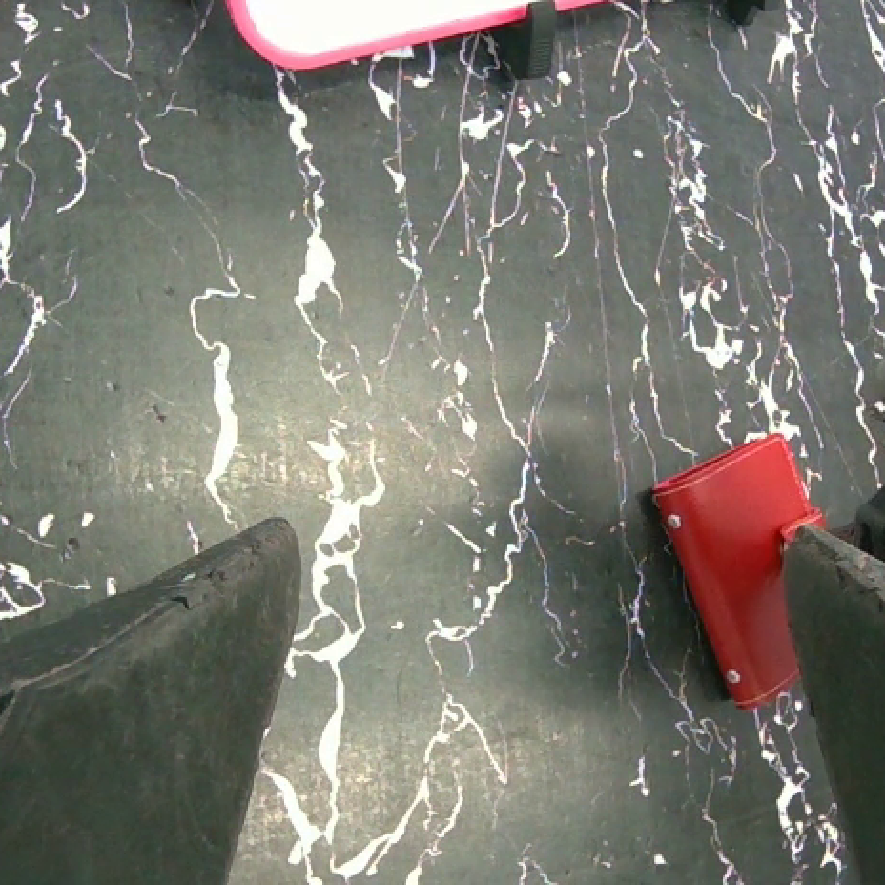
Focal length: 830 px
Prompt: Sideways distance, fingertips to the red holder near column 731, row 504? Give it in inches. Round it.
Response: right 3 in

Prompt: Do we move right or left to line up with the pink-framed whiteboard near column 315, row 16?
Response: left

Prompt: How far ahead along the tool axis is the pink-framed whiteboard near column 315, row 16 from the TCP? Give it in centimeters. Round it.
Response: 22 cm

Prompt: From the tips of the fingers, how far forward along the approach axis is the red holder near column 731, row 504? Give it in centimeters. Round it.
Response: 13 cm

